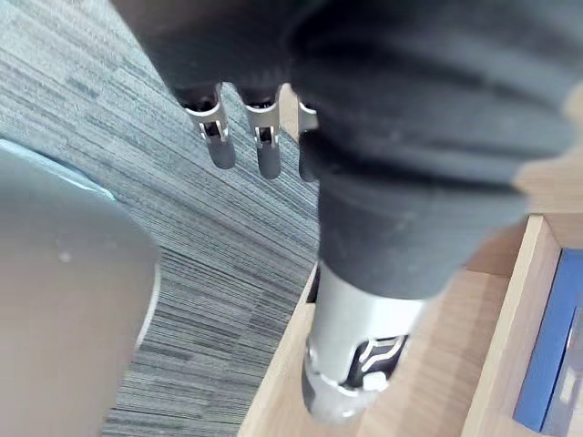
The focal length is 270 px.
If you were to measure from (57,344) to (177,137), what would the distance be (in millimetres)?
514

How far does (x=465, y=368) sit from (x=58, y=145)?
94.3 centimetres

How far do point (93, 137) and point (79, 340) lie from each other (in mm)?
492

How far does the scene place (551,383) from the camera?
0.41 metres

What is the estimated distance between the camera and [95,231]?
0.11 m

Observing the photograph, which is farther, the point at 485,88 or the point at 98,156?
the point at 98,156

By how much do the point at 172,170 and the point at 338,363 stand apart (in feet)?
1.80

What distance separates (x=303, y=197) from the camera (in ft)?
2.32

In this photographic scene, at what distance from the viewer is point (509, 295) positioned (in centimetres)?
39.9

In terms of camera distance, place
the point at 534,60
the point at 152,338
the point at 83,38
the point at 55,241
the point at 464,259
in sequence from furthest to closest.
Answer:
the point at 152,338, the point at 83,38, the point at 55,241, the point at 464,259, the point at 534,60

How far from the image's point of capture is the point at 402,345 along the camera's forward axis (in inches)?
2.49

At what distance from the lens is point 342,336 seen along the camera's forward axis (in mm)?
63

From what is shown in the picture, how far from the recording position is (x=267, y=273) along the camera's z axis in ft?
2.19

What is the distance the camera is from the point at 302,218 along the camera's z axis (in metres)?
0.71

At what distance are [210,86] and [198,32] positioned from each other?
0.07 m

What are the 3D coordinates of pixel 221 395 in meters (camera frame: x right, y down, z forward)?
(-0.174, 0.383, 0.624)

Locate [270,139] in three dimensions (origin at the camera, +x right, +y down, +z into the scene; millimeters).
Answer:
(-19, -56, 180)

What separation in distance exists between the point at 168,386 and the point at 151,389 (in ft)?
0.10

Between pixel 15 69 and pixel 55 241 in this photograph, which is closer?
pixel 55 241

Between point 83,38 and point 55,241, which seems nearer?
point 55,241

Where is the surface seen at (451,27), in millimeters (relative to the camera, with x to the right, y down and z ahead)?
(20, -26, 35)

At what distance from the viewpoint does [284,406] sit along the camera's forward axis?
2.178 feet

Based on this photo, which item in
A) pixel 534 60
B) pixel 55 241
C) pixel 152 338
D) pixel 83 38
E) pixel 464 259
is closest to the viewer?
pixel 534 60
